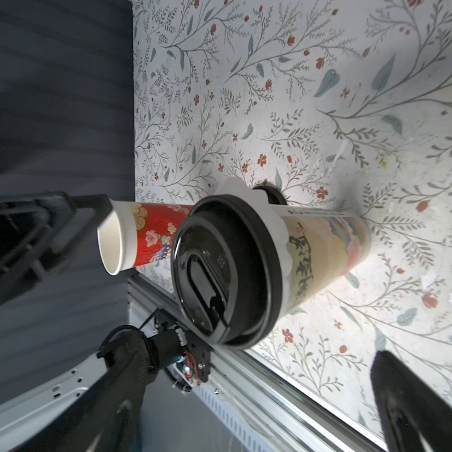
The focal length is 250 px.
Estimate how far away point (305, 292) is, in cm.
16.4
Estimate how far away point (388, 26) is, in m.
0.24
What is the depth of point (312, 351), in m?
0.32
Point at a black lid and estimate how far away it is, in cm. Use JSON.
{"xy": [224, 259], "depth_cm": 13.5}
